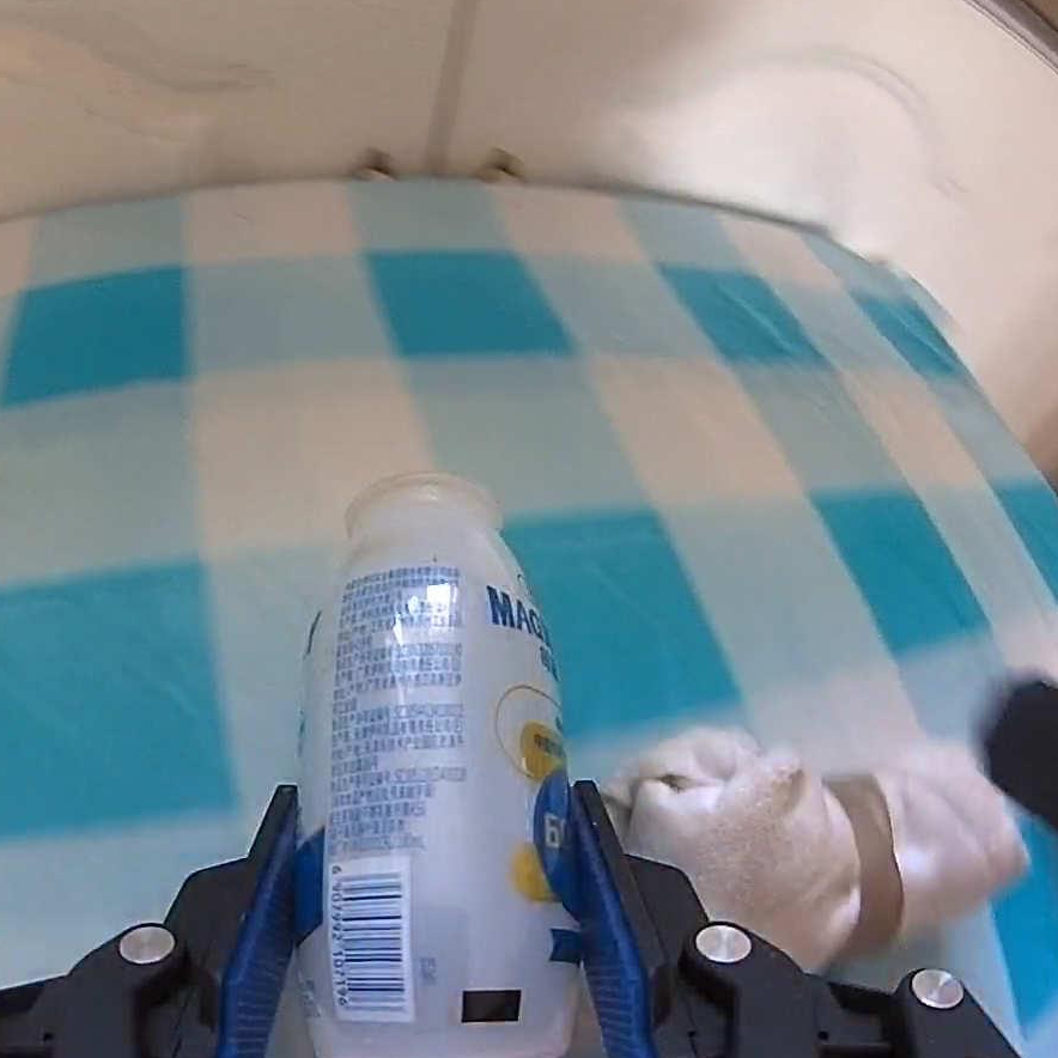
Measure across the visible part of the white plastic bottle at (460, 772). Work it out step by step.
Actual span ≈ 3.6 cm
Opposite edges: (298, 781), (557, 768)
Apparent span = √((557 - 298)² + (781 - 768)²) = 259 px
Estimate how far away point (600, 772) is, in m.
0.140
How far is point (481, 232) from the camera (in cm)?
22.9
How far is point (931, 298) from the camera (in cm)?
33.5
